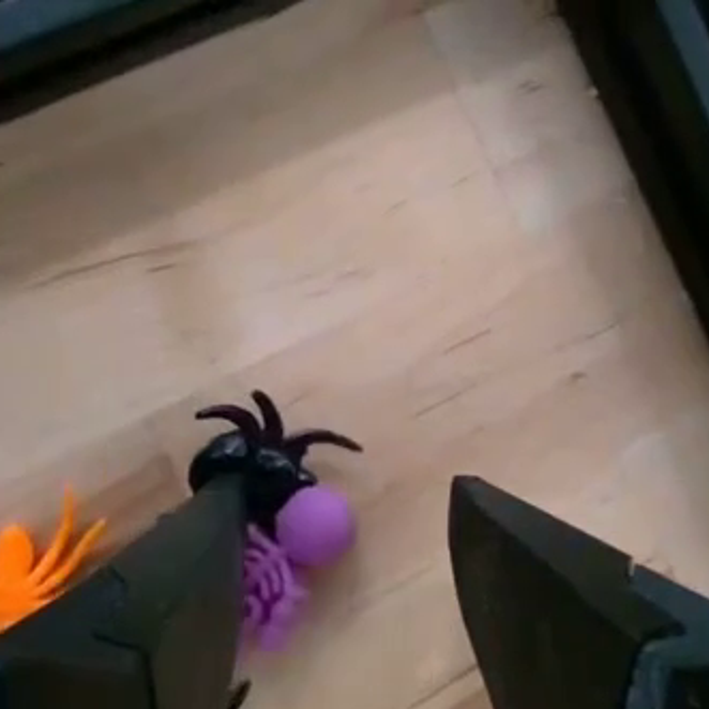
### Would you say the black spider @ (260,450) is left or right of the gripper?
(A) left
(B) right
A

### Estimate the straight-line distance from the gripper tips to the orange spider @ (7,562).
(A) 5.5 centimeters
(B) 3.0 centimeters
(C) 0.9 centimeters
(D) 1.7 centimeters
A

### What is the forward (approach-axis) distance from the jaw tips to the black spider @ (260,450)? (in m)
0.006 meters

